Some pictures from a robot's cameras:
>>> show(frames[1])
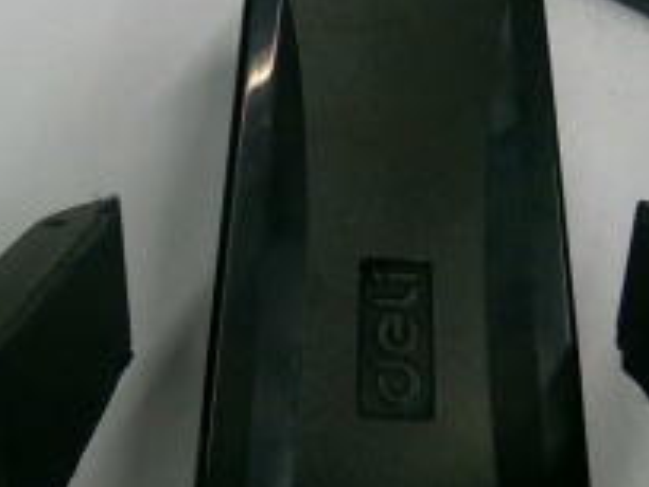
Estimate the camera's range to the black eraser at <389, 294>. Estimated at 0.096 metres.
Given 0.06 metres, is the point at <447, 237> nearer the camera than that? no
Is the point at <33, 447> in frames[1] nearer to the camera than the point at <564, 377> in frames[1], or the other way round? the point at <33, 447> in frames[1]
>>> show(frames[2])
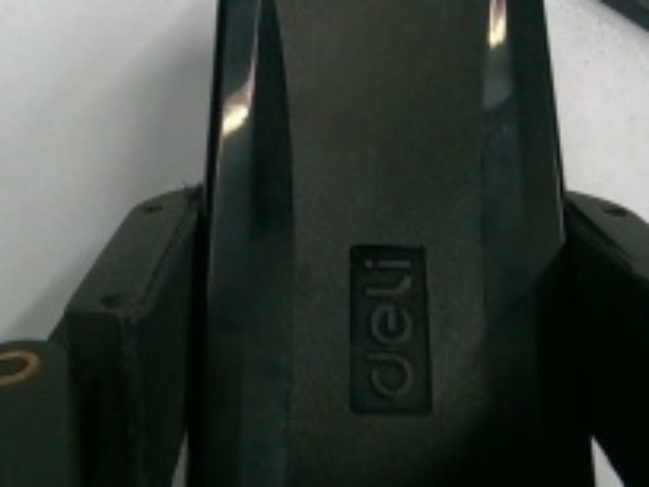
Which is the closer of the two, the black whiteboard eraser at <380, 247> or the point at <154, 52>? The black whiteboard eraser at <380, 247> is closest.
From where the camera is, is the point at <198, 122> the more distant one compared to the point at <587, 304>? yes
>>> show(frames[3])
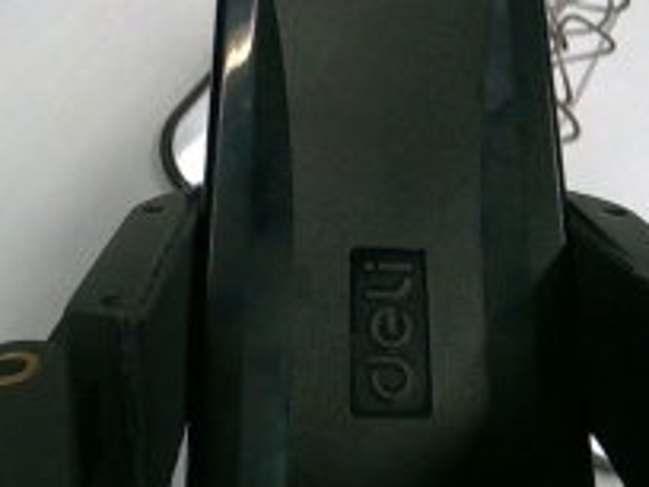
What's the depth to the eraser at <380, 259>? I'd estimate 0.080 metres.
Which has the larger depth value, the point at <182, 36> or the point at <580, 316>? The point at <182, 36>, it's more distant.
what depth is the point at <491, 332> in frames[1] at 0.095 metres or so.
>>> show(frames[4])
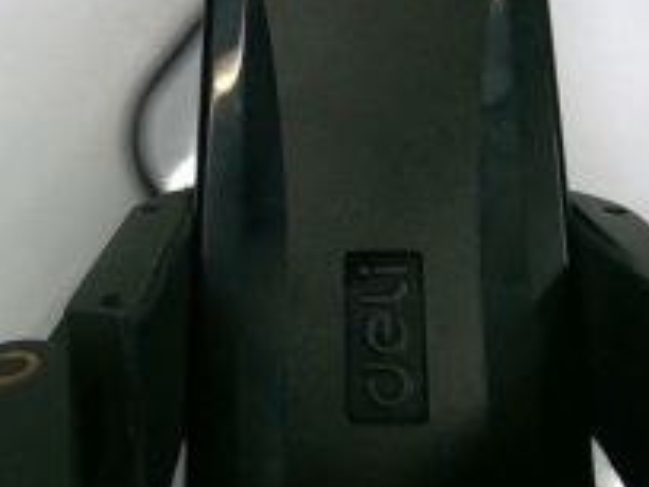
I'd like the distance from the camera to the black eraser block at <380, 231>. The depth is 0.081 metres.
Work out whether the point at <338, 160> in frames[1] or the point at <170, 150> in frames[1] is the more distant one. The point at <170, 150> in frames[1] is more distant.
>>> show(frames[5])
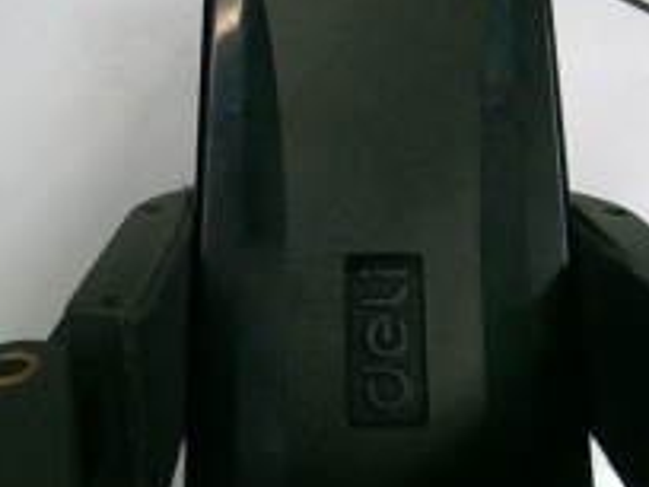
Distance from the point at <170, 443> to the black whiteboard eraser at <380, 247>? I'd say 0.032 metres.
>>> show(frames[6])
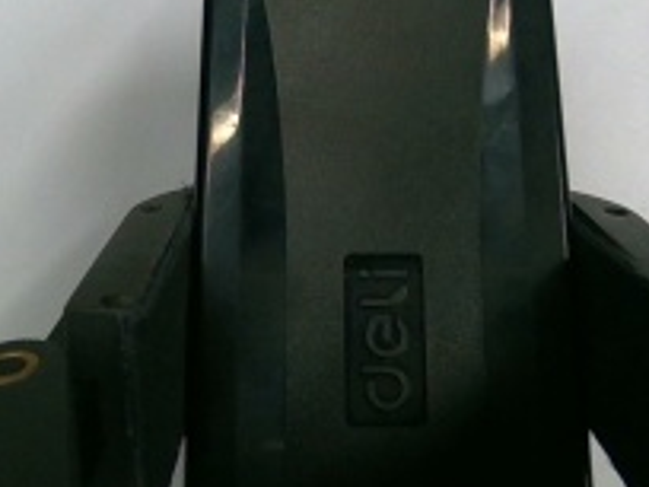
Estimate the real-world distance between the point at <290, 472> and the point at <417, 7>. 0.058 metres or so.
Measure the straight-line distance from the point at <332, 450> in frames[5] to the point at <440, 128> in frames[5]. Roughly 0.039 metres.
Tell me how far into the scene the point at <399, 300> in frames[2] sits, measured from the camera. About 0.079 metres.
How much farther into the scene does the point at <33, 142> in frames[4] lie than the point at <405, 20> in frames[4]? About 0.045 metres.
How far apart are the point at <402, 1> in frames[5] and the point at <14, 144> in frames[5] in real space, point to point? About 0.161 metres apart.
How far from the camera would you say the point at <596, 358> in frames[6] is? Its depth is about 0.078 metres.
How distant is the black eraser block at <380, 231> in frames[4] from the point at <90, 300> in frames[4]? Approximately 0.033 metres.
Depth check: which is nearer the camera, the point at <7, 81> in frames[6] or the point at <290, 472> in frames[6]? The point at <290, 472> in frames[6] is in front.
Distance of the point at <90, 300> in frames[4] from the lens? It's roughly 0.067 metres from the lens.
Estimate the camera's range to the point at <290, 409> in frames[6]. 0.077 metres, roughly.
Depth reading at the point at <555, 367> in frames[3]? I'd estimate 0.079 metres.
